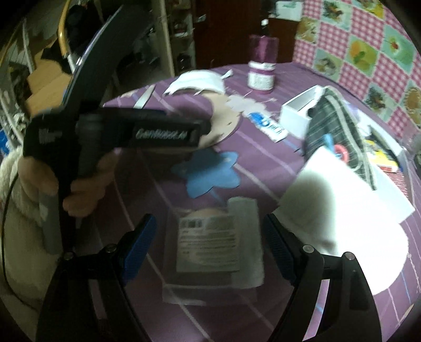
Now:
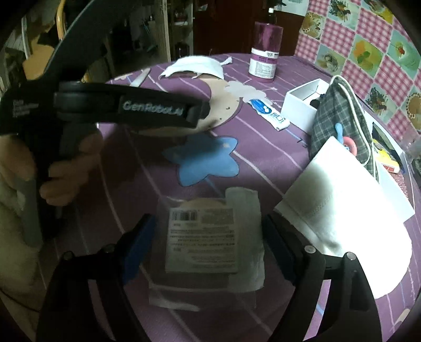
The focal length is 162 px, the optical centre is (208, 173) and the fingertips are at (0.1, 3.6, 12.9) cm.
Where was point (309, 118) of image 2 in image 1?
[305, 128]
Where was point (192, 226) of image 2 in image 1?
[198, 232]
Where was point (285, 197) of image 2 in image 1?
[280, 204]
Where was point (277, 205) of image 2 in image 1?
[274, 211]
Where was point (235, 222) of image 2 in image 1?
[236, 227]
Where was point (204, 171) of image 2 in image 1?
[209, 184]
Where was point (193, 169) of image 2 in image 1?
[199, 182]
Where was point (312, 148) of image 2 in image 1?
[308, 156]
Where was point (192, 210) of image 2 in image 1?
[198, 218]
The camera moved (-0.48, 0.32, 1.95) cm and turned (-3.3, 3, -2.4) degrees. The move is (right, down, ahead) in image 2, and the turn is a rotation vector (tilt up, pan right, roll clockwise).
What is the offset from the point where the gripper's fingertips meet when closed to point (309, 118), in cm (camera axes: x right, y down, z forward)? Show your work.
Same point in image 1: (305, 128)
Lens distortion: too large to triangulate
Depth by eye ≈ 17.2 cm
Right of the camera ≈ 13.1 cm
Down from the camera ≈ -7.1 cm
From the fingertips = (right, down, depth) - fingertips = (13.1, -7.1, 17.2) - (0.1, 3.6, 12.9) = (13.0, -10.7, 4.3) cm
If I closed now, would that point be between the fingertips? no
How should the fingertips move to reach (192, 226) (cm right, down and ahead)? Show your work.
Same point in image 1: (198, 232)
Lens distortion: small
Corrected for the turn = (198, 232) rotated by (3.3, -3, 2.4) degrees = (187, 221)
Shift in x = 187 - 192 = -5 px, too small to triangulate
Depth by eye ≈ 11.2 cm
Right of the camera = (x - centre x) · depth / focal length = (192 - 208) · 11.2 / 162 = -1.1 cm
Down from the camera = (y - centre y) · depth / focal length = (226 - 173) · 11.2 / 162 = 3.7 cm
From the fingertips = (right, down, depth) - fingertips = (-1.1, 3.7, 11.2) - (0.1, 3.6, 12.9) = (-1.2, 0.1, -1.7) cm
If I closed now, would that point be between the fingertips? yes
